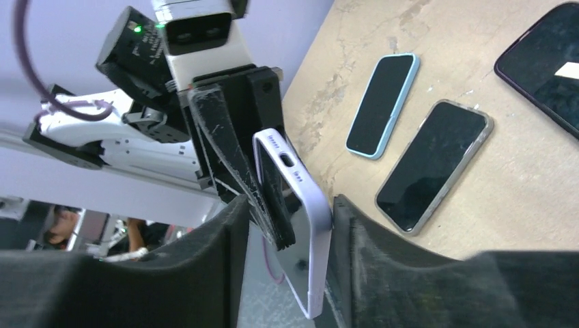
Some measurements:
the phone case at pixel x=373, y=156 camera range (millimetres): 407
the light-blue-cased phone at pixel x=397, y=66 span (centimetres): 15
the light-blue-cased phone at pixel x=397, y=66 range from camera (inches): 16
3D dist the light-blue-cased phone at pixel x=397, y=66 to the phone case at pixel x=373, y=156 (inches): 5
